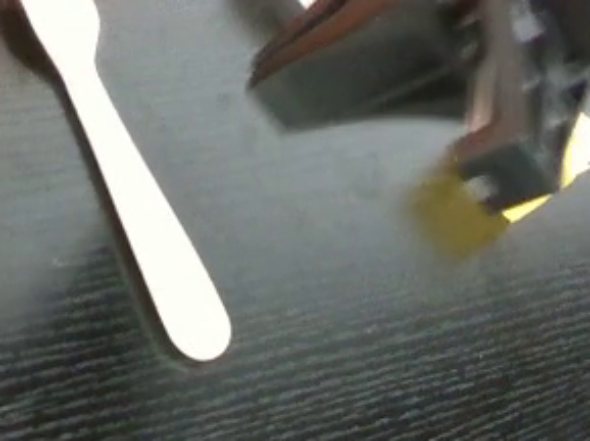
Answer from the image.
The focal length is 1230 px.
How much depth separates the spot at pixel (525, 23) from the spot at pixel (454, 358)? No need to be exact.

16 cm

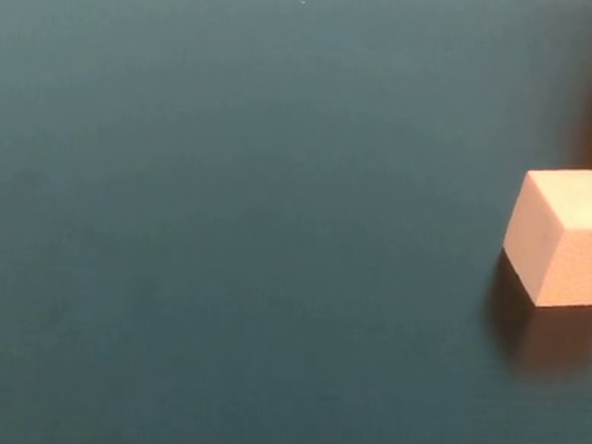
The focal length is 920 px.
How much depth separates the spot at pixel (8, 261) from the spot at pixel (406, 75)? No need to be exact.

15 cm

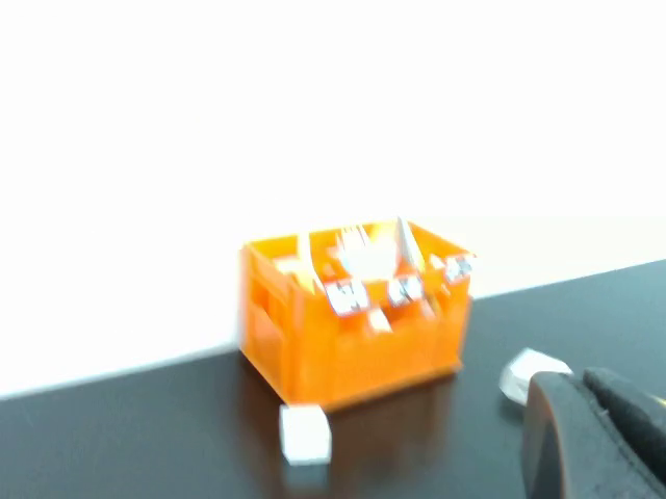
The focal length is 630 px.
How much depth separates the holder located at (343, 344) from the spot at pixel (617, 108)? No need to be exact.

25 cm

